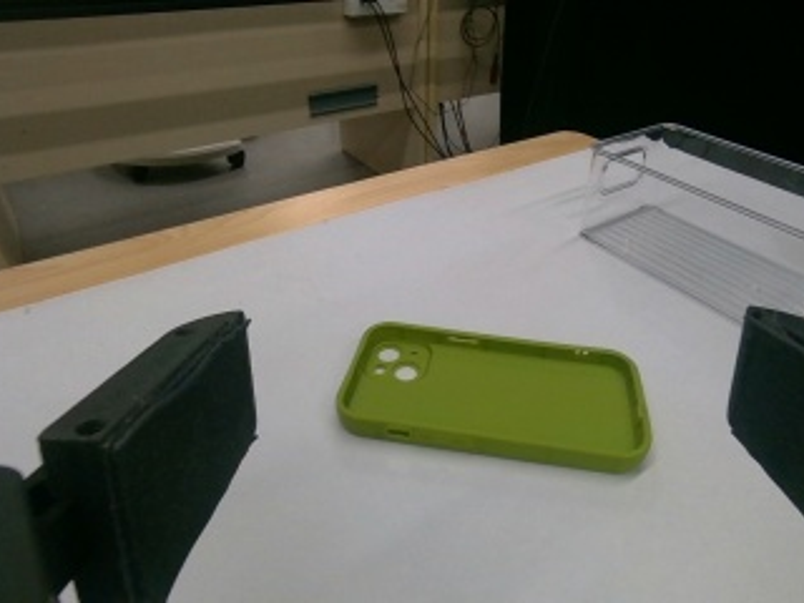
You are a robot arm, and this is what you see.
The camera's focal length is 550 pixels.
real length of the phone case ... 153 millimetres
measured depth of the phone case ... 289 millimetres
